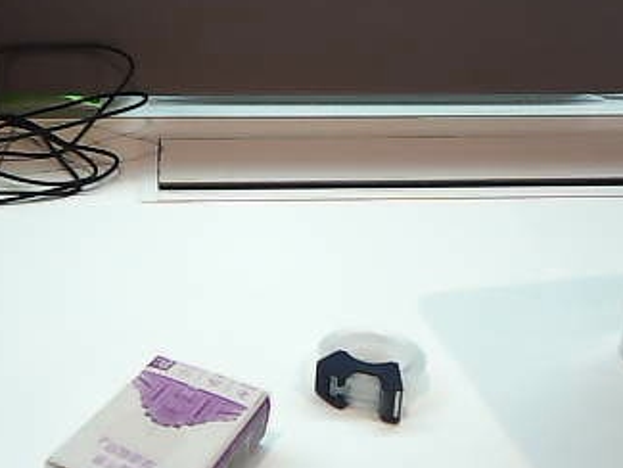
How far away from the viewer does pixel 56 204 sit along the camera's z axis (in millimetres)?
542

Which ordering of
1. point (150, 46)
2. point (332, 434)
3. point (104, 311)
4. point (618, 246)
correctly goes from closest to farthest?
point (332, 434) → point (104, 311) → point (618, 246) → point (150, 46)

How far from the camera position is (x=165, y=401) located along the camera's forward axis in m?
0.336

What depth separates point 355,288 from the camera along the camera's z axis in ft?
1.557

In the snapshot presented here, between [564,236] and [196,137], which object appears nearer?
[564,236]

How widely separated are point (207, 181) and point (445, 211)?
0.159m

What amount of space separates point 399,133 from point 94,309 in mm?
328

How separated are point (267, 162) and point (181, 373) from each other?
29.2cm

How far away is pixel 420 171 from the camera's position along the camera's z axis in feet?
2.030

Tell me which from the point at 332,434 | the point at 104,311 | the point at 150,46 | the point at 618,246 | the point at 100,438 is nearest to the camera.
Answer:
the point at 100,438

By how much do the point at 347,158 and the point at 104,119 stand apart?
7.58 inches

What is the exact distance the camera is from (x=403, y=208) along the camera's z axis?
566mm

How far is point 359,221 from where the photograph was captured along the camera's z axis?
1.791ft

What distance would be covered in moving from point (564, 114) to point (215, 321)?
0.417m

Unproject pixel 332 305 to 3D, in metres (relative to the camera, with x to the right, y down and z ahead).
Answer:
(0.011, 0.038, 0.457)

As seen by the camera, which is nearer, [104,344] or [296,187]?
[104,344]

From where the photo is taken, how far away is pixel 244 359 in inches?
16.16

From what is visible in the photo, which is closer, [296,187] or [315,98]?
[296,187]

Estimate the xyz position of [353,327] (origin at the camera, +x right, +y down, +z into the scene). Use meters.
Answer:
(0.021, 0.047, 0.442)

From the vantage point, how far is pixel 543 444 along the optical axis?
374 millimetres

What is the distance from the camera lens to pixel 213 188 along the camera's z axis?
1.897 ft

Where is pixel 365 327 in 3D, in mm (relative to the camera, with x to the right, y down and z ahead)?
(27, 47, 443)

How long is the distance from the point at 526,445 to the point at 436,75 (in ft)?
1.248
